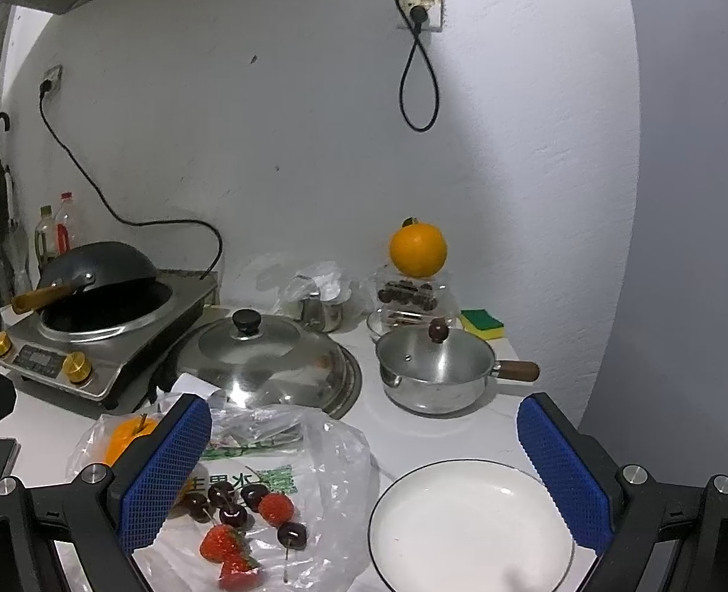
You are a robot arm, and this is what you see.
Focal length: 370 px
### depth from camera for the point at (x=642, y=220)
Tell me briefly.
44.9 centimetres.

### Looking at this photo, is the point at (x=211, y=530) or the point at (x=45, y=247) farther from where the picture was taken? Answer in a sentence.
The more distant is the point at (x=45, y=247).

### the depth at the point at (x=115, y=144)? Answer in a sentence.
That's 69.1 centimetres.

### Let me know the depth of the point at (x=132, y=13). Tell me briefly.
57.2 centimetres, roughly.

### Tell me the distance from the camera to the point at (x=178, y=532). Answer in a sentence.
I'd say 26.8 centimetres.

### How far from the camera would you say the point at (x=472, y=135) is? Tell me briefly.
Approximately 64.4 centimetres.

